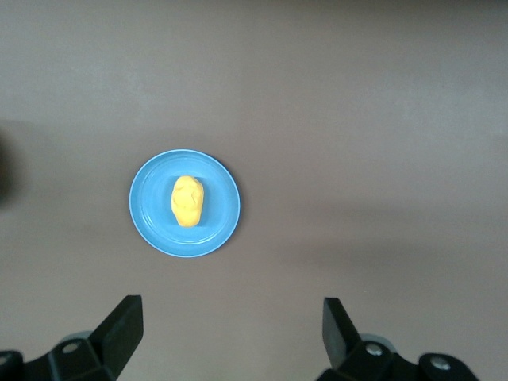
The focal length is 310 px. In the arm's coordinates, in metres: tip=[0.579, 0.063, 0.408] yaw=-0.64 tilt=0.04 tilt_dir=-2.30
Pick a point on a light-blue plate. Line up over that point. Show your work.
Light-blue plate: at (157, 226)
Where the gripper would land: (248, 189)
Gap right in the image ≈ -0.169 m
Gap up in the image ≈ -0.066 m
Image right, in the arm's axes = (cos(yaw), sin(yaw)) = (cos(-0.64), sin(-0.64)) = (0.802, -0.597)
Image up, in the arm's axes = (-sin(yaw), cos(yaw)) = (0.597, 0.802)
Move = gap right * image right + gap up * image up = -0.169 * (0.802, -0.597) + (-0.066) * (0.597, 0.802) = (-0.175, 0.048) m
New position = tip + move = (0.579, 0.063) + (-0.175, 0.048) = (0.404, 0.111) m
Length of the move = sqrt((-0.175)^2 + 0.048^2) = 0.181 m
Already lined up (within 0.02 m)? 0.181 >= 0.02, so no
